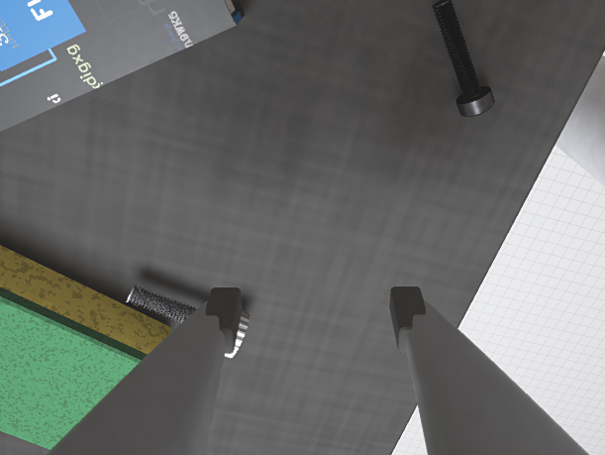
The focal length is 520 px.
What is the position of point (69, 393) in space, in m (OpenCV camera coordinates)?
(-0.089, 0.064, 0.204)

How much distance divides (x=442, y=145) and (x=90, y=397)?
0.163 meters

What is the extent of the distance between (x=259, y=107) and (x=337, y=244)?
0.060 m

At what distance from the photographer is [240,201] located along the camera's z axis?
19.2 centimetres

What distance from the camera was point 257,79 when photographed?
17.1cm

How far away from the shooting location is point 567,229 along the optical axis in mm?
1118

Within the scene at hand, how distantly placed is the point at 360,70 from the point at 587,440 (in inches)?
64.44

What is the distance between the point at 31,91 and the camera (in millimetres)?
151

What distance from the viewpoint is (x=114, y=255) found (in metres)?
0.204

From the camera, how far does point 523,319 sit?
123.9 centimetres

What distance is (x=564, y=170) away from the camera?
41.37 inches

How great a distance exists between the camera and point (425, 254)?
202 millimetres

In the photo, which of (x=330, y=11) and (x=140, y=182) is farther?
(x=140, y=182)

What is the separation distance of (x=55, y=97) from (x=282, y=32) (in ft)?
0.228

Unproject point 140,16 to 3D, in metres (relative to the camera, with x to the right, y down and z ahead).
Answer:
(-0.043, -0.056, 0.141)
